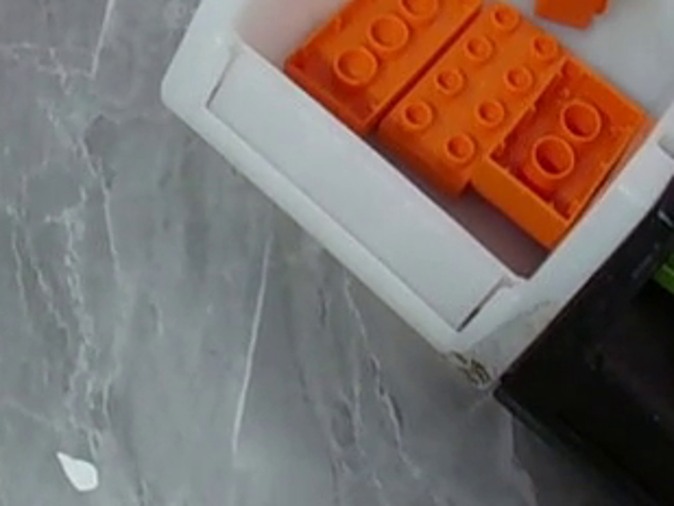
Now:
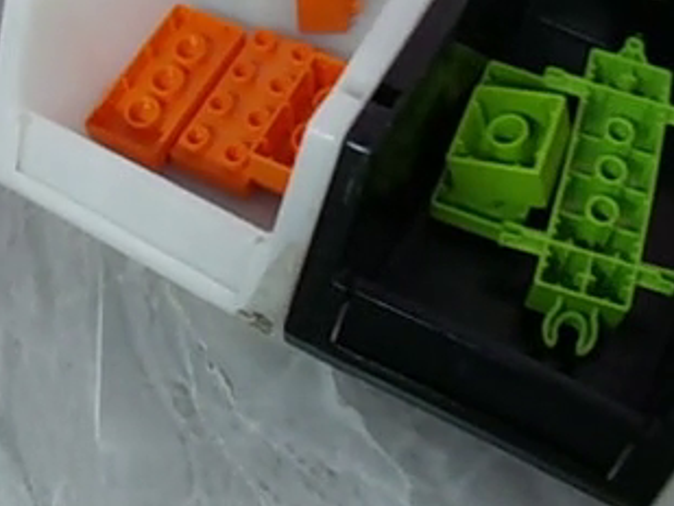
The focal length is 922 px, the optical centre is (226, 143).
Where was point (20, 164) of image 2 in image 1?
[212, 102]
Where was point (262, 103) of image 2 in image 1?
[496, 94]
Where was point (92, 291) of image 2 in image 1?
[255, 266]
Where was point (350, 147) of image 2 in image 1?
[658, 216]
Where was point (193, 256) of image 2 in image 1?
[415, 275]
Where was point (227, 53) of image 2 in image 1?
[462, 21]
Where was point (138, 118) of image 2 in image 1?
[348, 72]
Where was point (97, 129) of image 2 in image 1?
[299, 73]
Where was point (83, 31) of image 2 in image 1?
out of view
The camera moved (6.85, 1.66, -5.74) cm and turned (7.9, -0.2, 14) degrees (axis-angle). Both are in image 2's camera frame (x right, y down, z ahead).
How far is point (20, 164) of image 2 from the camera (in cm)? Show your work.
Same point in image 1: (212, 102)
Lens distortion: small
Without the rotation = (212, 102) rotated by (-7.9, 0.2, -14) degrees = (221, 232)
Parallax in x = 221 - 20 = 201 px
Pixels from centre = 221 - 226 = -5 px
Depth = (focal length * move right - pixels from centre * move ahead) / parallax = (922 * 6.85 - (-5) * (-5.74)) / 201 = (6315.7 - 28.7) / 201 = 6287 / 201 = 31.3 cm
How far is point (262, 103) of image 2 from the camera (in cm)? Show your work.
Same point in image 1: (496, 94)
Lens distortion: too large to triangulate
Depth ≈ 33.0 cm
